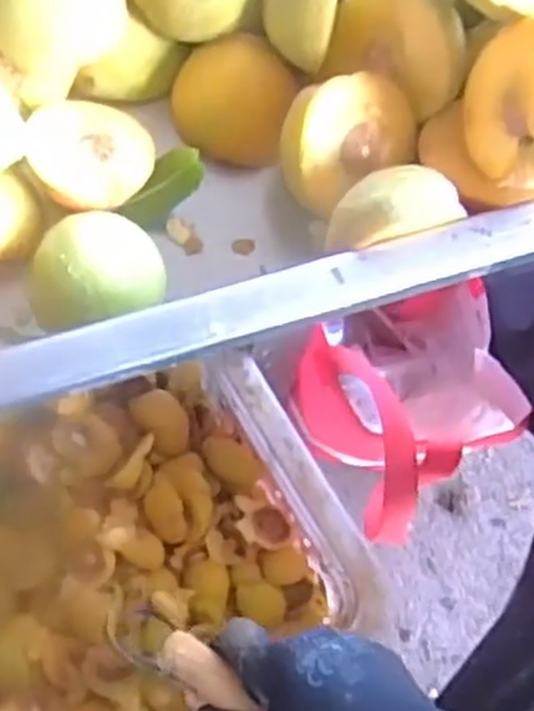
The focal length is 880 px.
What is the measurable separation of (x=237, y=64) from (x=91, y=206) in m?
0.094

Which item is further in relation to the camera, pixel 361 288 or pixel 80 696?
pixel 80 696

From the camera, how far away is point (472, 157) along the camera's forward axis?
387mm

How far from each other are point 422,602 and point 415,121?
493mm

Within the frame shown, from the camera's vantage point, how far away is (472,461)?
2.667ft

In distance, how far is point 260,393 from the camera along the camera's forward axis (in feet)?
1.694

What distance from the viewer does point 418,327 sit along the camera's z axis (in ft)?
2.193

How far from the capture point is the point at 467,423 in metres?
0.657

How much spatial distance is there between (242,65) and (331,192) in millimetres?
73

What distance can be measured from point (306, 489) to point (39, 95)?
0.254 meters

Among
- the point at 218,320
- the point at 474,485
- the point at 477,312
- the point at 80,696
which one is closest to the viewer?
the point at 218,320

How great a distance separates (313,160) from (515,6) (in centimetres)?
10.0

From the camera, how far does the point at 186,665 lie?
405 mm

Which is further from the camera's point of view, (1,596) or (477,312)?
(477,312)

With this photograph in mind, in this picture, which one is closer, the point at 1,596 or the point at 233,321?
the point at 233,321

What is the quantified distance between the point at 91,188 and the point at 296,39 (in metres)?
0.112

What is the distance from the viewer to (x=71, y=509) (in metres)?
0.553

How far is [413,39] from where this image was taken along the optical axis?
390mm

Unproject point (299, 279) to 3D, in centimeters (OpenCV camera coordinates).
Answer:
(1.3, -3.1, 35.7)

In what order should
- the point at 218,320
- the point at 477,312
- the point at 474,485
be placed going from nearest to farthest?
the point at 218,320, the point at 477,312, the point at 474,485

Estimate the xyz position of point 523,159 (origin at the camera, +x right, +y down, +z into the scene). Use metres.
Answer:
(0.103, -0.079, 0.365)

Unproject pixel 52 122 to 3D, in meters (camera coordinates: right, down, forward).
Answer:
(-0.096, -0.104, 0.391)

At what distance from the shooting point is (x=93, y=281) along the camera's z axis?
363 mm
